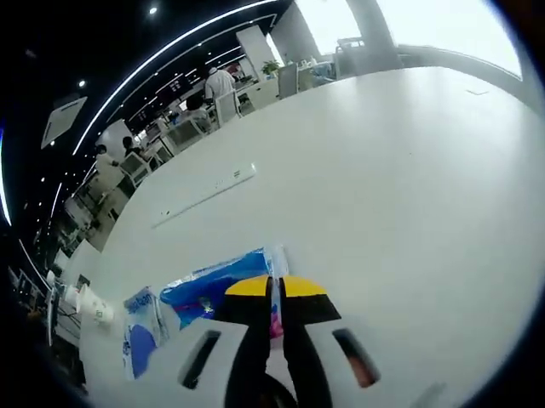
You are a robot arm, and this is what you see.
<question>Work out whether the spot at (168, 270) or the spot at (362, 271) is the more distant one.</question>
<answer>the spot at (168, 270)</answer>
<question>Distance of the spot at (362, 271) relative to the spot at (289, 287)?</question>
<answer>78 mm</answer>
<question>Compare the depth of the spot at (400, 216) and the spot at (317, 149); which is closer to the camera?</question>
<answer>the spot at (400, 216)</answer>
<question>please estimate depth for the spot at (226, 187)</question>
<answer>335 mm</answer>
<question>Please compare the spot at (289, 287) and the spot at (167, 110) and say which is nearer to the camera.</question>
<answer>the spot at (289, 287)</answer>
